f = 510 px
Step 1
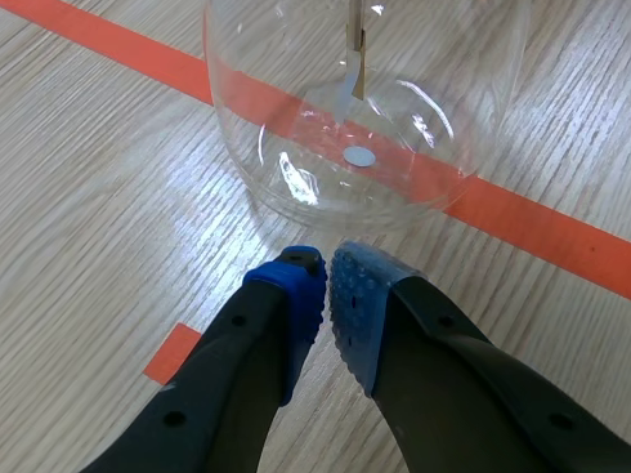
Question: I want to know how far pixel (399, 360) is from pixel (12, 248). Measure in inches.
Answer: 6.0 in

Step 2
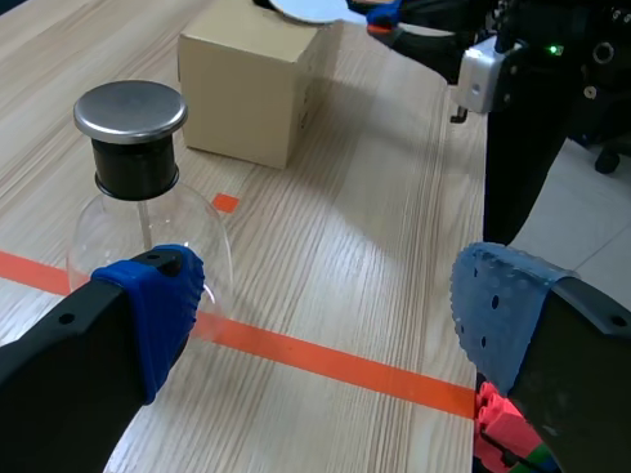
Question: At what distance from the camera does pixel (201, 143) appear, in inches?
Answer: 17.5 in

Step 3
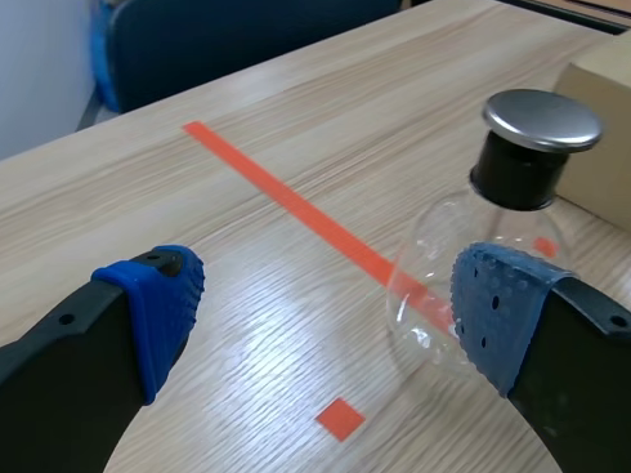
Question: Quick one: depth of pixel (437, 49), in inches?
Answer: 24.5 in

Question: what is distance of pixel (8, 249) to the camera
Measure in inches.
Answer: 14.5 in

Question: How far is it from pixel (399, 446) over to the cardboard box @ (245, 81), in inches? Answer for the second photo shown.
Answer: 11.1 in

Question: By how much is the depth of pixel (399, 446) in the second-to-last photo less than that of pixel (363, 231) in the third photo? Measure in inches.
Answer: 4.2 in

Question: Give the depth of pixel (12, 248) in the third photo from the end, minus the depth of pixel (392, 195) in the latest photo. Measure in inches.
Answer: -9.3 in

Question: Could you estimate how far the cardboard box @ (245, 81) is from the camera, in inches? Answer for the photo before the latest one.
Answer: 15.5 in

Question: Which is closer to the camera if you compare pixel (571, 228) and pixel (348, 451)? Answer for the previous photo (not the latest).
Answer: pixel (348, 451)

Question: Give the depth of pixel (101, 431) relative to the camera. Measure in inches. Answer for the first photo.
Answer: 5.9 in

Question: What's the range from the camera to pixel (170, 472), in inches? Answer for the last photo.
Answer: 10.0 in

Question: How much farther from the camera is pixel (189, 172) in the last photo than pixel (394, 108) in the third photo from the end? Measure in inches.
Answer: 9.3 in

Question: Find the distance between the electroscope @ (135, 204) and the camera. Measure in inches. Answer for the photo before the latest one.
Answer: 9.3 in

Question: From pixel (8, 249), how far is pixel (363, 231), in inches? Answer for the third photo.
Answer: 10.6 in

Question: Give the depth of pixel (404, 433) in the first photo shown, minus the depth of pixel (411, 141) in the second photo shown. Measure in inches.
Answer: -14.7 in

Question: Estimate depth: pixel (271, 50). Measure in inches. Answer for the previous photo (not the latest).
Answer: 15.0 in

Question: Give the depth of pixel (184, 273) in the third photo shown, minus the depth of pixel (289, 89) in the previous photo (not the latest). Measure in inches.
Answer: -10.6 in

